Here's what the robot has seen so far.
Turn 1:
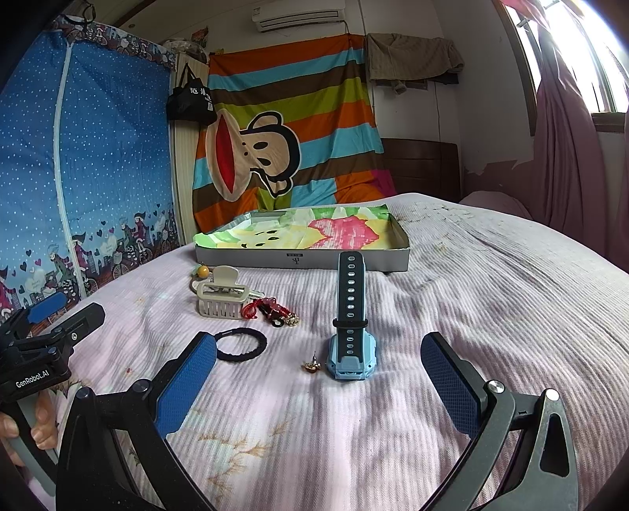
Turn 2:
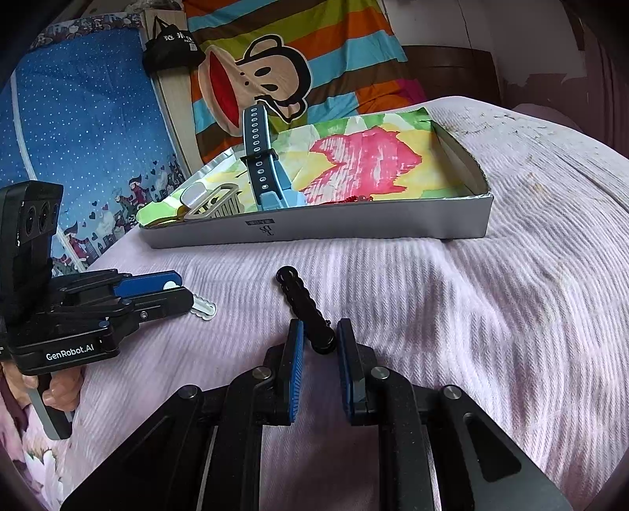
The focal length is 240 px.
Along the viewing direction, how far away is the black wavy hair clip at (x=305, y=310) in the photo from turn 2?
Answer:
Its depth is about 12.3 centimetres.
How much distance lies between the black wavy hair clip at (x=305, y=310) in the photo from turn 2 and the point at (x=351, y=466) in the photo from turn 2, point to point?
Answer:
Estimated: 8.0 centimetres.
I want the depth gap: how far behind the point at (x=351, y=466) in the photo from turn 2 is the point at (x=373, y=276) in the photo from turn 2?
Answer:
Approximately 5.8 centimetres.
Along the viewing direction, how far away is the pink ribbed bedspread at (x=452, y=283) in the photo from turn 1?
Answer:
Estimated at 24.4 centimetres.
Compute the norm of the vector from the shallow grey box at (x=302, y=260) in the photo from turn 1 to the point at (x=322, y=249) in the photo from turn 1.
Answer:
The distance is about 3.3 centimetres.
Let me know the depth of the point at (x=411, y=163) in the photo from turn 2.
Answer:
I'd estimate 23.5 centimetres.
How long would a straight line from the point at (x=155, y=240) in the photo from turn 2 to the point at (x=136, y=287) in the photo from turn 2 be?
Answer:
The distance is about 9.8 centimetres.
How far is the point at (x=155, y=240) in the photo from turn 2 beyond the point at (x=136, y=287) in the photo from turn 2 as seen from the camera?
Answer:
It's 7.7 centimetres deeper.
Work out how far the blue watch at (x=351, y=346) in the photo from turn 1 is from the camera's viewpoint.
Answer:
About 16.5 centimetres.
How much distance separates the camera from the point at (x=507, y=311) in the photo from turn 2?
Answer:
Depth: 8.3 centimetres.
